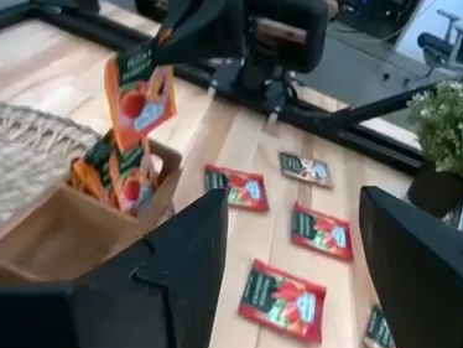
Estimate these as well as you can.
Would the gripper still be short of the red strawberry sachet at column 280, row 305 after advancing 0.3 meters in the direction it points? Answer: nope
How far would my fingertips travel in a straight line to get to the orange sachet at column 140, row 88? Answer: 21.8 centimeters
